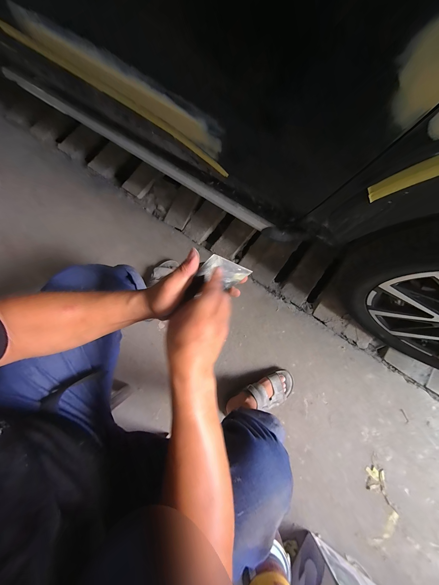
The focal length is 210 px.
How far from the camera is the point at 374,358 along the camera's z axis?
801 mm

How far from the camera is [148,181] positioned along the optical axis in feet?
3.279

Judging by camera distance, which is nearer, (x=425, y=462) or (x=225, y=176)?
(x=225, y=176)

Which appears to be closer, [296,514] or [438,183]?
[438,183]

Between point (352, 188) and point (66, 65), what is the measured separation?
0.767 m

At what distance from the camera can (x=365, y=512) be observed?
0.669 meters

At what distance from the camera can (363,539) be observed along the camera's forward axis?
65.4 cm

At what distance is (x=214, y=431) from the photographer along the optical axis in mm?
250

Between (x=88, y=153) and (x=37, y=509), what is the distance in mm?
1425

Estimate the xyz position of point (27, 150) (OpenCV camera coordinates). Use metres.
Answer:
(-0.926, -0.685, 0.994)

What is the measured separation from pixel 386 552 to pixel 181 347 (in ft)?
3.352

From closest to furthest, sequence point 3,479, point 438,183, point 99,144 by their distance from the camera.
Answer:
point 3,479 → point 438,183 → point 99,144

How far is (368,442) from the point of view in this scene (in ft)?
2.351

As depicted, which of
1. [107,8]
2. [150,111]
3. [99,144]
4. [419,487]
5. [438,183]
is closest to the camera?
[438,183]

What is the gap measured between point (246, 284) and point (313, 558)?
0.849 metres

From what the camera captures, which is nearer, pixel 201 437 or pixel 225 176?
pixel 201 437

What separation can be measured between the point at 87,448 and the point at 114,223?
897 millimetres

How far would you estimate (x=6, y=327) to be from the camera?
260 millimetres

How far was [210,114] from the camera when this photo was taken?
440 mm

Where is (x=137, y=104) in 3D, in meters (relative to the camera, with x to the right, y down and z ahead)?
(-0.205, -0.470, 0.514)

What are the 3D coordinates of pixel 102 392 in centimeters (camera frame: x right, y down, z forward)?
(-23.3, 20.0, 40.9)

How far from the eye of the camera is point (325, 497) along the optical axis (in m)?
0.683

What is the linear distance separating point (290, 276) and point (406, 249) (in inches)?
19.50
